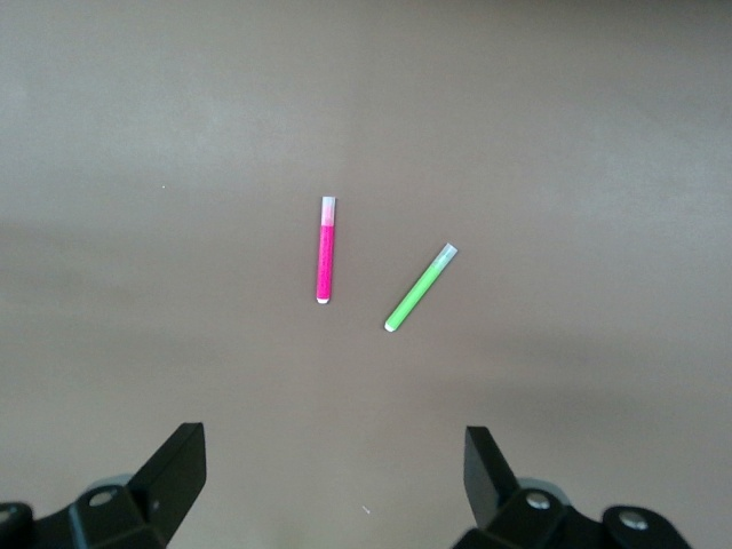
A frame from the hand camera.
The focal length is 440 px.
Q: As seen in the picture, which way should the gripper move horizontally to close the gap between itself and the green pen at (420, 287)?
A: right
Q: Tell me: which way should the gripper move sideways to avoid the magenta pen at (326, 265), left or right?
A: right
